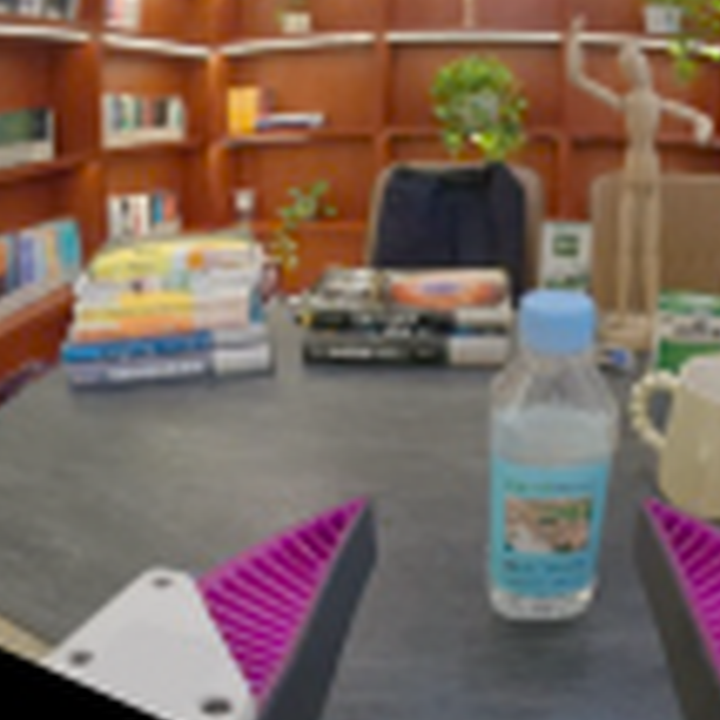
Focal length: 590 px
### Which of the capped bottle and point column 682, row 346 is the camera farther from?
Point column 682, row 346.

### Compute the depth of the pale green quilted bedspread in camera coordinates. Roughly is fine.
Pale green quilted bedspread not visible.

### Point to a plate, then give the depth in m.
Can't see any plate.

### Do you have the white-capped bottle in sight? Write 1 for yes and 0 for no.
0

